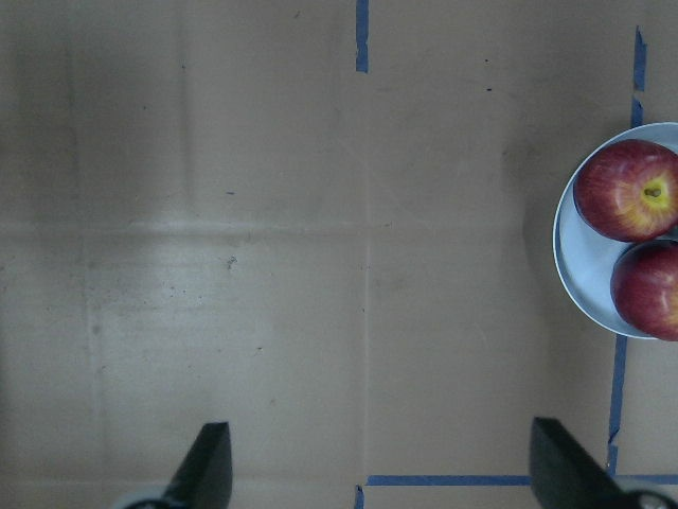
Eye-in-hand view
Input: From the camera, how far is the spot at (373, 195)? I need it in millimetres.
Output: approximately 428 millimetres
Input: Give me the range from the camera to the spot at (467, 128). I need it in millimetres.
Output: approximately 420 millimetres
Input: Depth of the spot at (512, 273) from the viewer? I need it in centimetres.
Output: approximately 43.6 centimetres
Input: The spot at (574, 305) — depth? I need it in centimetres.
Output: approximately 43.8 centimetres
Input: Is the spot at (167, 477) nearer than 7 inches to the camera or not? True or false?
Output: false
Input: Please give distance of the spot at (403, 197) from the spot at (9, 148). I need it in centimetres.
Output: approximately 34.5 centimetres
